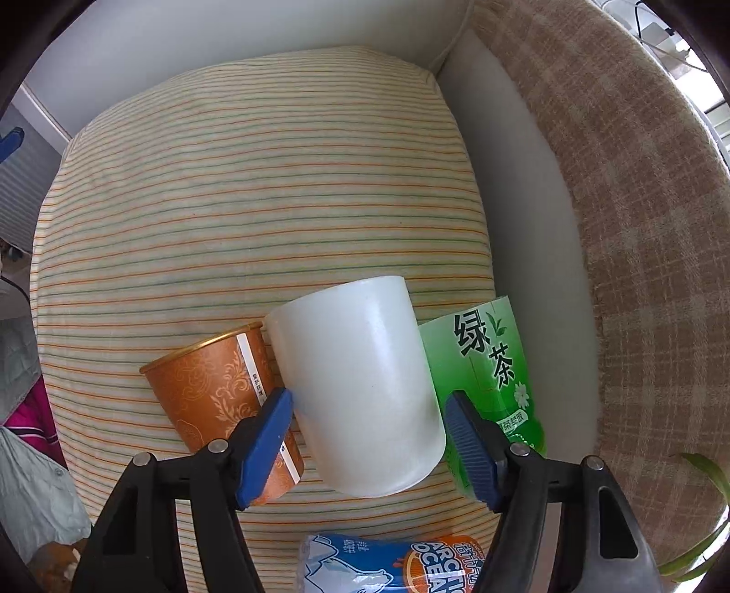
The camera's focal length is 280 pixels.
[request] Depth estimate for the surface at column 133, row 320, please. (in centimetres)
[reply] 14.8 centimetres, roughly.
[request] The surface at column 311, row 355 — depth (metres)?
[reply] Close to 0.101 metres.
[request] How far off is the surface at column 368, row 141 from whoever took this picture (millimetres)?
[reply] That's 187 millimetres.
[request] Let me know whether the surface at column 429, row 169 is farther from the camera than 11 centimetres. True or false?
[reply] true
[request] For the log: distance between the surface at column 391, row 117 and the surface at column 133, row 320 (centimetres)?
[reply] Roughly 25.6 centimetres.
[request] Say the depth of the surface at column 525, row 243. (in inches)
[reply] Estimated at 8.5 inches.
